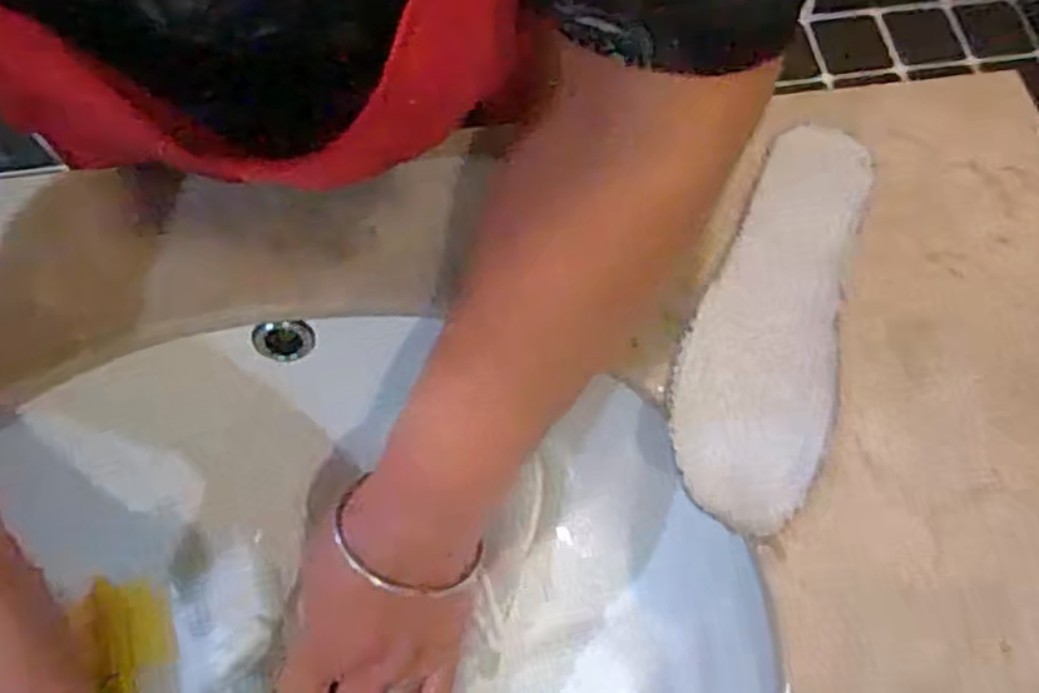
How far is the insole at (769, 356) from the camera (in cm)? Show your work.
Edge pixels: (818, 125), (720, 521)
True size: about 21.0 cm
Size in pixels = sqrt((818 - 720)^2 + (521 - 125)^2) = 408 px
Focal length: about 820 px
Distance = focal length * true size / size in pixels = 820 * 21.0 / 408 = 42.2 cm
